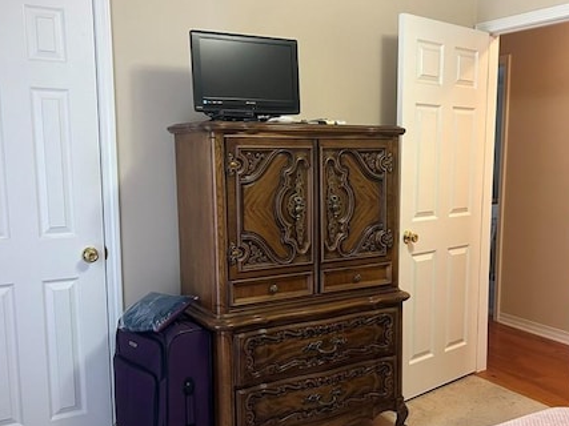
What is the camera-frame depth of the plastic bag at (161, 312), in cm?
258.4
